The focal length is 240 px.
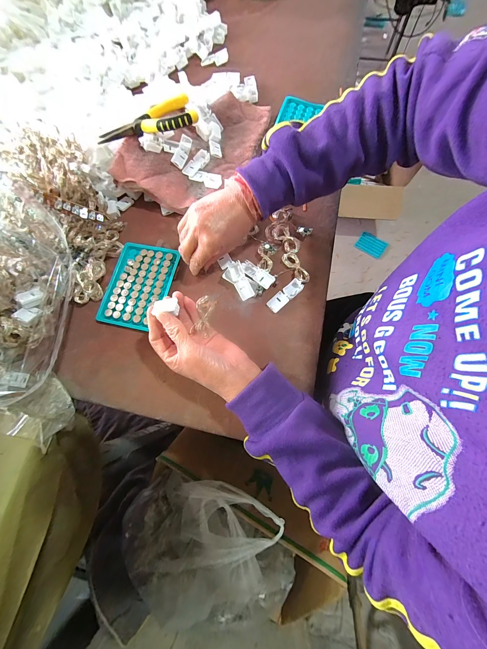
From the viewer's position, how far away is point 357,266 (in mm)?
1150

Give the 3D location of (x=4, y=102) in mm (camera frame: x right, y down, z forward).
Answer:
(-432, -401, 440)

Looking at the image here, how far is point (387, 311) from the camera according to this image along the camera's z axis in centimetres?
26.2

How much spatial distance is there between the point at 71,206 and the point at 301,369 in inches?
14.87

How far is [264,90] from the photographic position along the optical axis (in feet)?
1.53

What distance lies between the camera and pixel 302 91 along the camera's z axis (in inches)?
18.67

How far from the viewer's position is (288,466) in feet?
0.82

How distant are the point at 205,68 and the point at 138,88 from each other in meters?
0.14

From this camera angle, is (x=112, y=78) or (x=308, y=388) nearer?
(x=308, y=388)

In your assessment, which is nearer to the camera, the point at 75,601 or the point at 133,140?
the point at 133,140

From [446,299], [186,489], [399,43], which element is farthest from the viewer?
[399,43]

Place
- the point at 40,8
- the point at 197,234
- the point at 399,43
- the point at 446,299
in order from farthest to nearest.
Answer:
1. the point at 399,43
2. the point at 40,8
3. the point at 197,234
4. the point at 446,299

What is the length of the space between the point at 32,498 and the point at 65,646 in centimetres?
94.7

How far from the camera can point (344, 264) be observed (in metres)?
1.16

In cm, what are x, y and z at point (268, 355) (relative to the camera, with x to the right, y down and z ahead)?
(3.4, 4.2, 33.0)

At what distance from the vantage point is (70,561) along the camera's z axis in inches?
16.48

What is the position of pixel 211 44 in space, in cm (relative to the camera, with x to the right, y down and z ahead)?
(-6.6, -57.3, 49.8)

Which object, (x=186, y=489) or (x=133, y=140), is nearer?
(x=133, y=140)

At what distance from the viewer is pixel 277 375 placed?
27.8 cm

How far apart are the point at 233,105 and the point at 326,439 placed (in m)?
0.54

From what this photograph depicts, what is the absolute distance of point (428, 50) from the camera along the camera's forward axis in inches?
8.85

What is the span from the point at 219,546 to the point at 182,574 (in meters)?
0.12

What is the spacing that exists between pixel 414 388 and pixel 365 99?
28.9cm
